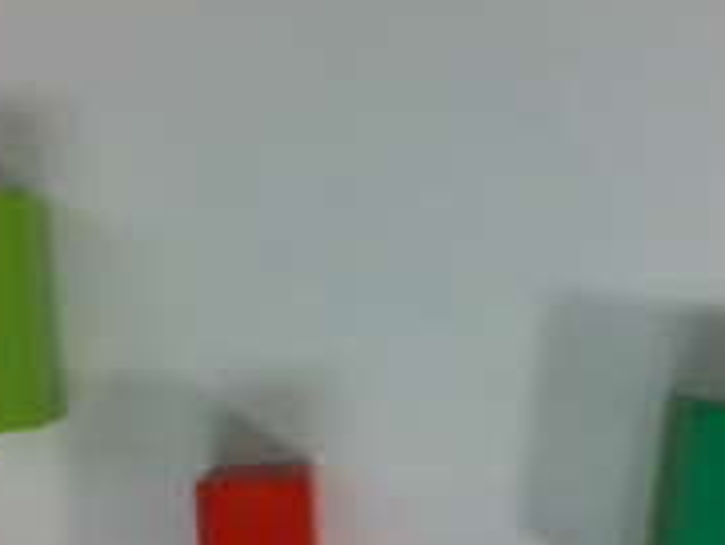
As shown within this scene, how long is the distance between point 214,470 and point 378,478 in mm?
44

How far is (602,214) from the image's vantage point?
12.98 inches

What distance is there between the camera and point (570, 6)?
0.330 metres

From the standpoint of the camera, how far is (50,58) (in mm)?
331

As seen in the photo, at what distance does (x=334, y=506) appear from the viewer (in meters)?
0.330

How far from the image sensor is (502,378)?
330 mm

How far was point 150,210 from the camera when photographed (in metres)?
0.331

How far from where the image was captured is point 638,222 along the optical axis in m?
0.330

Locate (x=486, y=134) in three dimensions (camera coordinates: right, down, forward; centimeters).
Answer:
(3.3, -3.7, 33.0)

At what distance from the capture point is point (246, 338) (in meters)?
0.330

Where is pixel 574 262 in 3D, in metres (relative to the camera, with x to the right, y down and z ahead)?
(0.057, -0.003, 0.330)

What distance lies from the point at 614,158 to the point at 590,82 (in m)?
0.021

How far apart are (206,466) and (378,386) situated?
0.168ft

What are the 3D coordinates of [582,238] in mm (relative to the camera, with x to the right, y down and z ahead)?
(59, -9, 330)

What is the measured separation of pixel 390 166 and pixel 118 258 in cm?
7.7

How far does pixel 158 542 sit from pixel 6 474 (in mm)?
45

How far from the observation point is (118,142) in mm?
331

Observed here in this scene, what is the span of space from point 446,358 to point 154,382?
0.079 m
